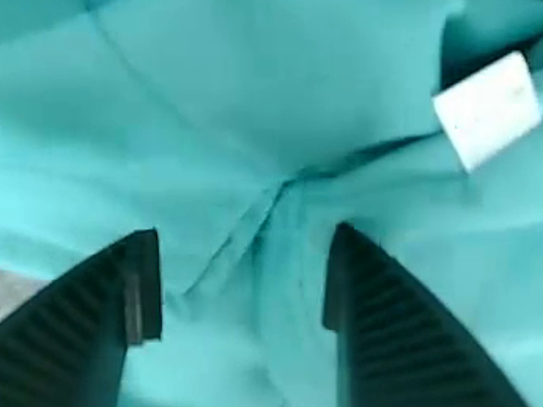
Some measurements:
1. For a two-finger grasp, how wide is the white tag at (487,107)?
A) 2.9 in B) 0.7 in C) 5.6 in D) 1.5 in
B
